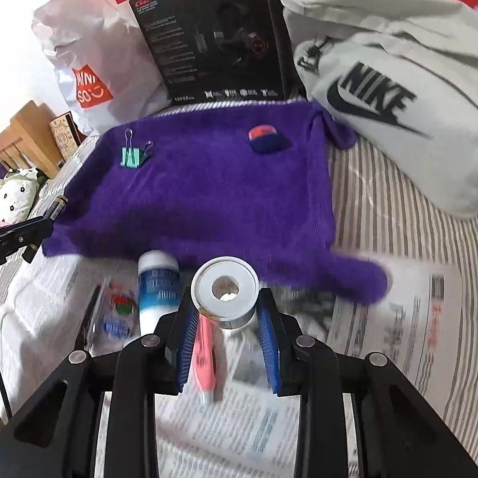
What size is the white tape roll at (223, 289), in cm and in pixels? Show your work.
True size ≈ 3.0 cm
Opposite edges: (208, 317), (246, 262)
Size in the image = √((246 − 208)² + (317 − 262)²) = 67 px
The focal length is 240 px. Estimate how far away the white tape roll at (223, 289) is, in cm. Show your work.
Depth = focal length × true size / size in the image = 240 × 3.0 / 67 = 10.7 cm
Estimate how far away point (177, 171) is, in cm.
29.0
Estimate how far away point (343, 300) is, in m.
0.167
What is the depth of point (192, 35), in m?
0.274
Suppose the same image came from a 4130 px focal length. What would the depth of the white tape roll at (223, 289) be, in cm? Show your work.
Depth = focal length × true size / size in the image = 4130 × 3.0 / 67 = 184.9 cm
